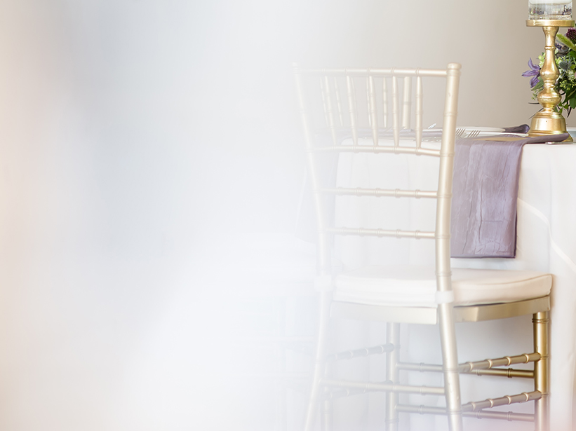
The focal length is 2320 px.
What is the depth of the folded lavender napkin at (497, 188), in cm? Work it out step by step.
Edge pixels: (509, 136), (509, 257)
Real size ≈ 28.1 cm
Apparent size = 257 - 136 = 121 px
Distance = focal length × real size / apparent size = 2320 × 28.1 / 121 = 538.8 cm
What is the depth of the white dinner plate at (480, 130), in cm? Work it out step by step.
Edge pixels: (455, 129), (504, 130)
Real size ≈ 12.2 cm
Apparent size = √((504 - 455)² + (130 - 129)²) = 49 px
Distance = focal length × real size / apparent size = 2320 × 12.2 / 49 = 577.6 cm
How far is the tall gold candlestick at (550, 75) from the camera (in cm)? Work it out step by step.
Edge pixels: (550, 19), (550, 134)
Real size ≈ 27.9 cm
Apparent size = 134 - 19 = 115 px
Distance = focal length × real size / apparent size = 2320 × 27.9 / 115 = 562.9 cm
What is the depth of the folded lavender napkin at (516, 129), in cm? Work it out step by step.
Edge pixels: (504, 130), (529, 128)
Real size ≈ 6.6 cm
Apparent size = √((529 - 504)² + (130 - 128)²) = 25 px
Distance = focal length × real size / apparent size = 2320 × 6.6 / 25 = 612.5 cm
